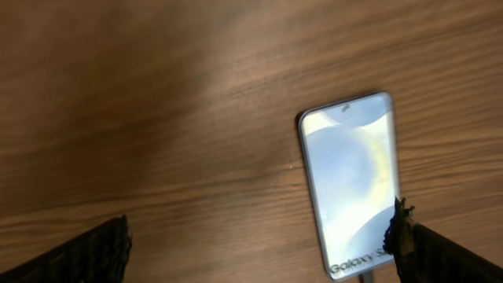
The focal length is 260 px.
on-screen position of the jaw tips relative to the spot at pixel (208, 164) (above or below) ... Below.
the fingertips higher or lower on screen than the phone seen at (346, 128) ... Lower.
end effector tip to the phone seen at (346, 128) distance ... 13.2 cm.
